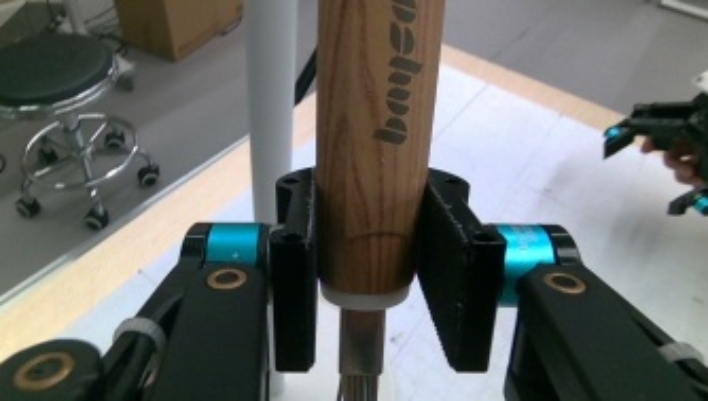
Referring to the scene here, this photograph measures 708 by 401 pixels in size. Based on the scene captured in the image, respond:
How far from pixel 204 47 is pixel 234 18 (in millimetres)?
236

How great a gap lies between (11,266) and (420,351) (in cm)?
124.8

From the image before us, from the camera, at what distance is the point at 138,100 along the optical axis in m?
1.668

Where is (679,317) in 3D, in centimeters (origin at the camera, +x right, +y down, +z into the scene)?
(34.3, 12.3, 50.9)

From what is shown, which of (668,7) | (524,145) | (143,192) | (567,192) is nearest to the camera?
(567,192)

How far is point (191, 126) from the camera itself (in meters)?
1.609

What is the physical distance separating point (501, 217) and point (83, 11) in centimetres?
223.9

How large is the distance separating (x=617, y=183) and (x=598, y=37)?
216.2 centimetres

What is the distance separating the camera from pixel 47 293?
455mm

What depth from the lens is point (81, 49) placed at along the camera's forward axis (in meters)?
1.090

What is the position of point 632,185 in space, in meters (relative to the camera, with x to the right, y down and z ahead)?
(0.377, -0.021, 0.645)

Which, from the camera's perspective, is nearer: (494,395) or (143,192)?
(494,395)

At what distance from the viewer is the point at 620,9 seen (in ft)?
8.828

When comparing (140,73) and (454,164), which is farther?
(140,73)

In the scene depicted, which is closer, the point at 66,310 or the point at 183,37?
the point at 66,310

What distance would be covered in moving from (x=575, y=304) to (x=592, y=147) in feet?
2.328

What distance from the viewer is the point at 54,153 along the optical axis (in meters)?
1.393

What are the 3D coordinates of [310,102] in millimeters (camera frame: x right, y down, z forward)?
(-68, -152, 710)

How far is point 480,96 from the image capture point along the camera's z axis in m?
0.752

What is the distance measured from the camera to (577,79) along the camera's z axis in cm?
211.3

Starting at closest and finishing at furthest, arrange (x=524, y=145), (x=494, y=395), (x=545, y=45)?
1. (x=494, y=395)
2. (x=524, y=145)
3. (x=545, y=45)

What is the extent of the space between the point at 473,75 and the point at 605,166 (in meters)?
0.269

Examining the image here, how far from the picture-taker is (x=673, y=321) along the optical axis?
1.654 feet
